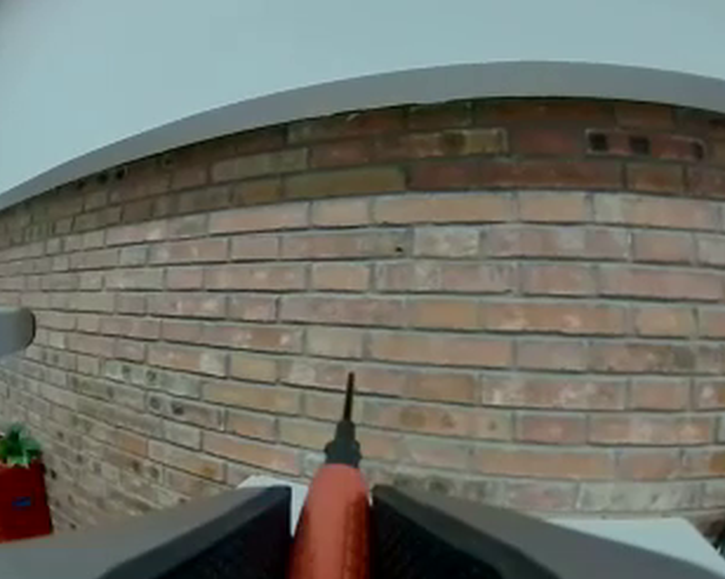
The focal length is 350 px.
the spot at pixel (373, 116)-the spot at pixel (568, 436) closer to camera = the spot at pixel (568, 436)
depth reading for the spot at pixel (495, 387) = 53.0 cm
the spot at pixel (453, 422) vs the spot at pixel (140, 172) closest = the spot at pixel (453, 422)
